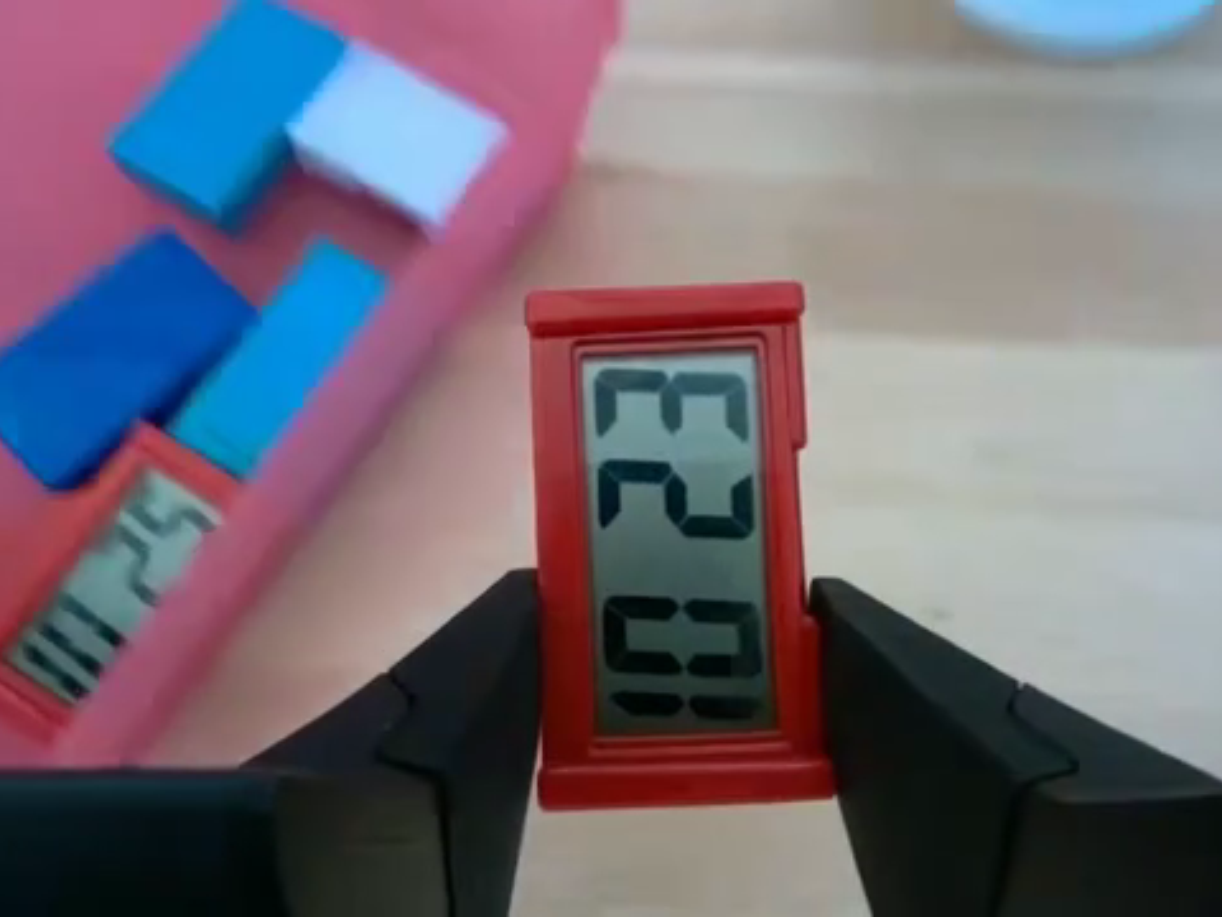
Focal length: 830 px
Which is the more distant of the grey digit display at (670, 406) and the white-topped blue block at (393, 136)? The white-topped blue block.
What is the true 3D distance from the grey digit display at (670, 406) to the white-topped blue block at (393, 136) (cm)? 15.5 cm.
Can you estimate how wide the grey digit display at (670, 406) actually is (cm)? 2.0 cm.
